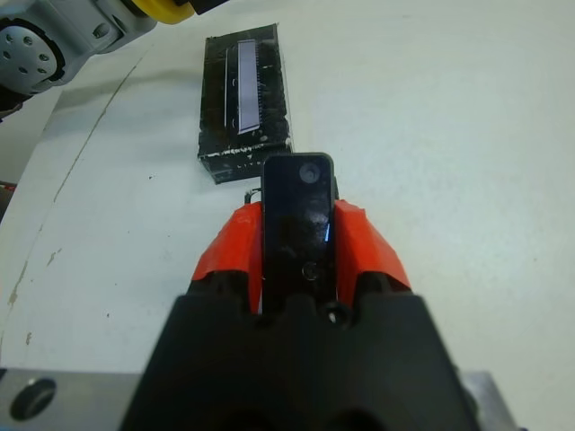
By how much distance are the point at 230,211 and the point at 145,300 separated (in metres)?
0.07

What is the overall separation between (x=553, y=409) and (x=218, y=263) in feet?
0.49

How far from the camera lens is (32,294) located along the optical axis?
15.8 cm

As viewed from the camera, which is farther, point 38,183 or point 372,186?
point 38,183

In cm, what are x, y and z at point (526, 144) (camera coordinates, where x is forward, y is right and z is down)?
(16.1, 14.0, -5.4)

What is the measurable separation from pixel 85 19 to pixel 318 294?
223 mm

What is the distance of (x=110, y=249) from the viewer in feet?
0.54

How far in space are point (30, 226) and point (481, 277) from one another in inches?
11.01

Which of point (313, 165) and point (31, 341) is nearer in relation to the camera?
point (313, 165)

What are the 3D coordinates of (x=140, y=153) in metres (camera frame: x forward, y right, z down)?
(0.195, -0.113, -0.058)

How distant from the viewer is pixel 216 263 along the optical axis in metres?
0.08

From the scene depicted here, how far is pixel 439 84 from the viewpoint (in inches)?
7.43

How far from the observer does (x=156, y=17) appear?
0.17 m

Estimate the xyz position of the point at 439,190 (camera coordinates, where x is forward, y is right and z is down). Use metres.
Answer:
(0.155, 0.083, -0.024)

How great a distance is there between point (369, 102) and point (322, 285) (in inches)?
5.75

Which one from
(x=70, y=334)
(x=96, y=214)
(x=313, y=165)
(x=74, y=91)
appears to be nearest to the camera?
(x=313, y=165)

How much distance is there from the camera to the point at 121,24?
174 millimetres

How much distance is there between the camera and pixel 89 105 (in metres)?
0.23

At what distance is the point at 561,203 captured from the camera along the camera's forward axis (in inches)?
5.63

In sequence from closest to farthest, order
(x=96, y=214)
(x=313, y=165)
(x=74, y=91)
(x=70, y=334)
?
(x=313, y=165) < (x=70, y=334) < (x=96, y=214) < (x=74, y=91)

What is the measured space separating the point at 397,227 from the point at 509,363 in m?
0.08

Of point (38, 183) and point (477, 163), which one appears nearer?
point (477, 163)

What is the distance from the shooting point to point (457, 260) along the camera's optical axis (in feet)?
0.45
